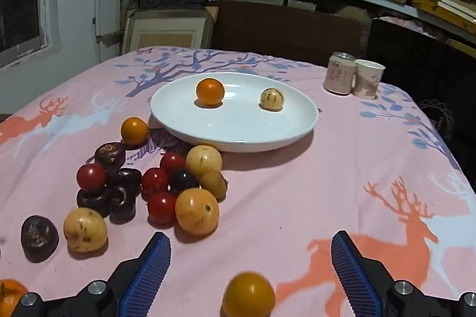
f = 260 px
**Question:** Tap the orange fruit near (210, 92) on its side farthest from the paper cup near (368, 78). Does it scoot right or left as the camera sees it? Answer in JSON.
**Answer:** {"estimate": "right"}

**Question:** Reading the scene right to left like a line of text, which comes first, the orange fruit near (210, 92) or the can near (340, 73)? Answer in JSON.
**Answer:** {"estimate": "the can"}

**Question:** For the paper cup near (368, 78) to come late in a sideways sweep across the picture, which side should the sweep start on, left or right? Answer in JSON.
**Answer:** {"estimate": "left"}

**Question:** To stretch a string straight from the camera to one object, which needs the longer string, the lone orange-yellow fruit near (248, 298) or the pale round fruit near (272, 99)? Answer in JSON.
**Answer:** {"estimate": "the pale round fruit"}

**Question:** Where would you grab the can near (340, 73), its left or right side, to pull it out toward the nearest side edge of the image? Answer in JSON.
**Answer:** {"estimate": "right"}

